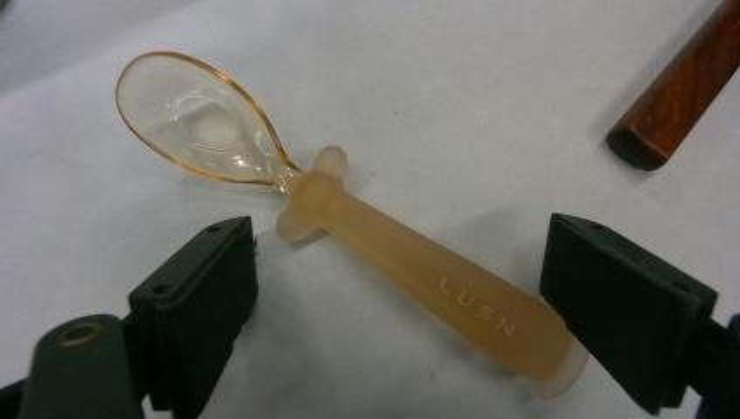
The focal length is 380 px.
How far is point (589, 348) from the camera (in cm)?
7.6
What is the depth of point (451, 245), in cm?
10.6
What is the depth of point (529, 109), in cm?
11.6
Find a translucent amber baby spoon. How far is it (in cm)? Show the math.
Location: (191, 114)
Endpoints: (127, 68), (578, 373)
Span in pixels = sqrt((578 - 127)^2 + (373 - 68)^2) = 544 px
Real span: about 14.8 cm
Distance = focal length * real span / span in pixels = 380 * 14.8 / 544 = 10.3 cm
